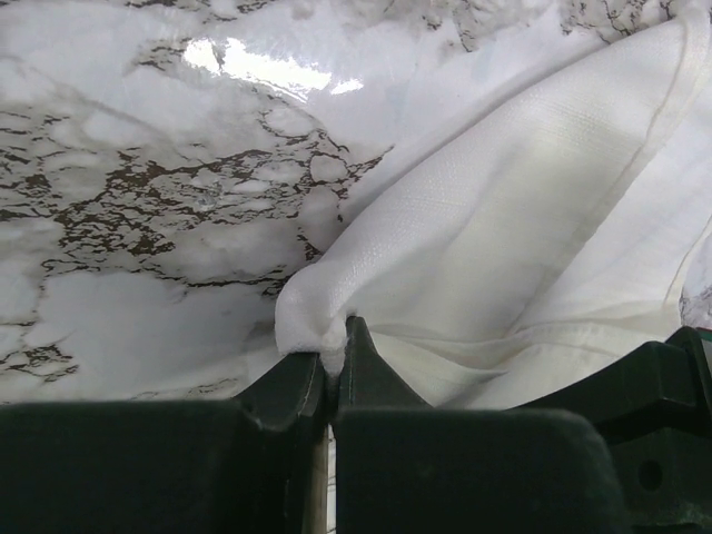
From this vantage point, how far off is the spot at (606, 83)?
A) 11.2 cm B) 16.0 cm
B)
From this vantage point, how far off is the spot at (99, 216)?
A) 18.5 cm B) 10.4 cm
B)
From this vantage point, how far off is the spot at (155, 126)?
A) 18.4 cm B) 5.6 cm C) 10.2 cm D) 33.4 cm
C)
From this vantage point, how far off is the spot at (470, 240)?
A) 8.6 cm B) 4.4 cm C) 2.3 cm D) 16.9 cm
D)
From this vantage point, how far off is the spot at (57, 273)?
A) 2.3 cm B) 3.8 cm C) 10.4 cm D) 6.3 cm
C)
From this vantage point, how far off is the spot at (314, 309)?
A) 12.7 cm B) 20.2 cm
A)
